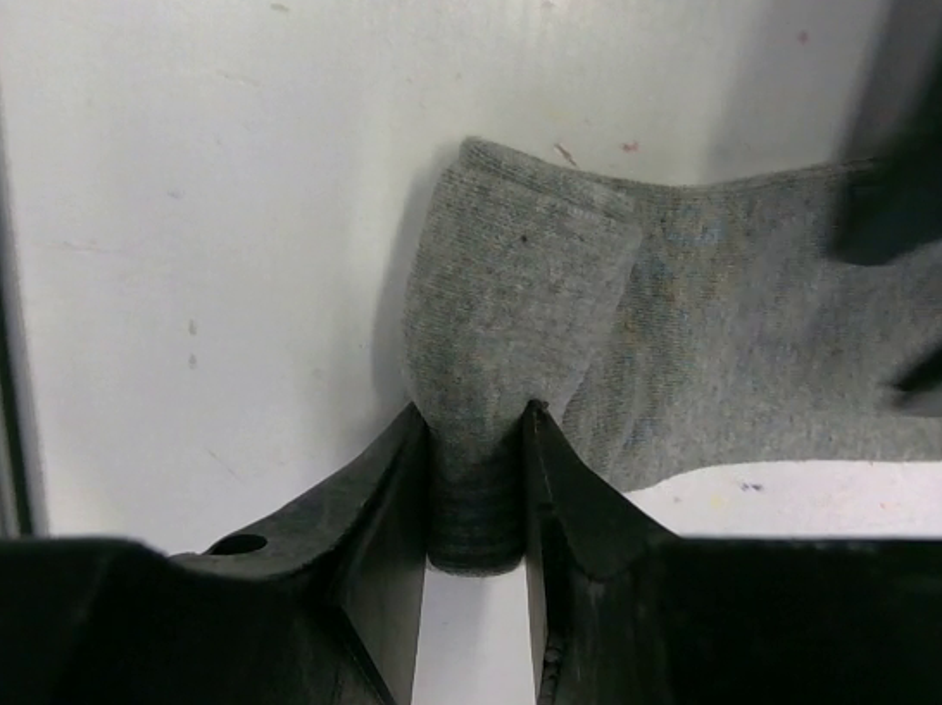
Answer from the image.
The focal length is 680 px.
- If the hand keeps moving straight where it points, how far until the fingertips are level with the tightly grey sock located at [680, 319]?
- 0.022 m.
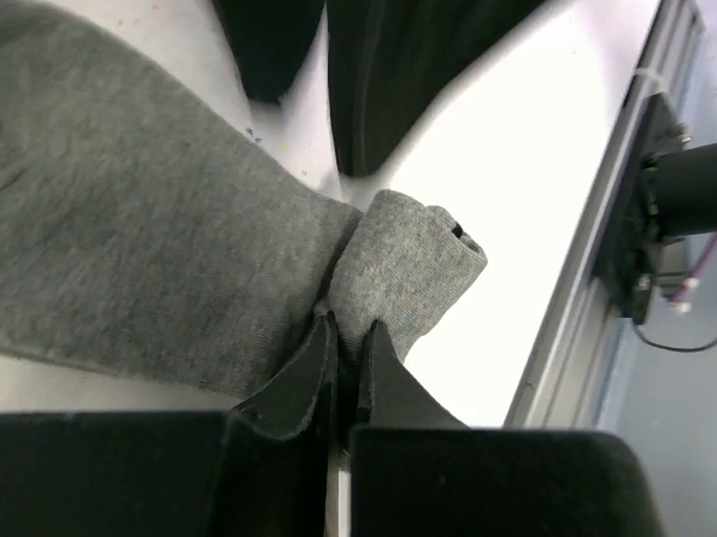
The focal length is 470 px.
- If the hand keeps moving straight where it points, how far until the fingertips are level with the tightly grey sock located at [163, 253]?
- 0.010 m.
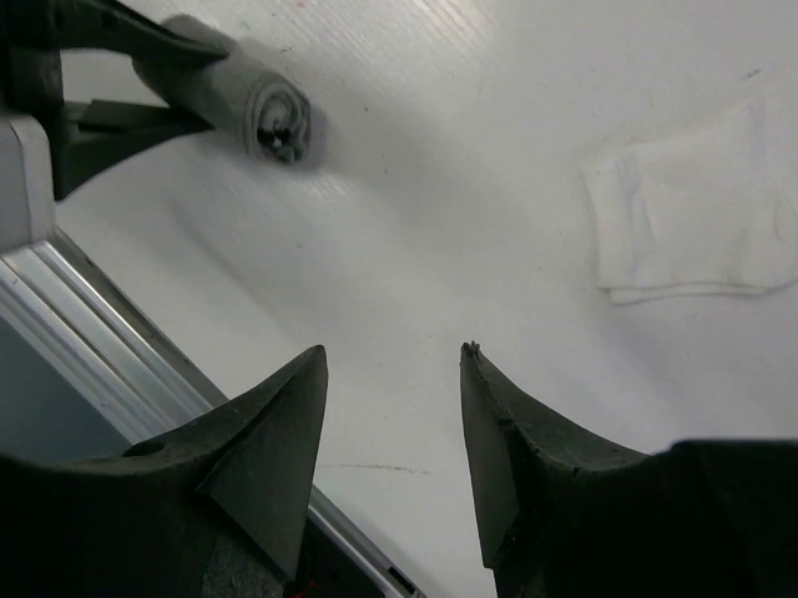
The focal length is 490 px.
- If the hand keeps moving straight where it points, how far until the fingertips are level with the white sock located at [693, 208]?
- 0.139 m.
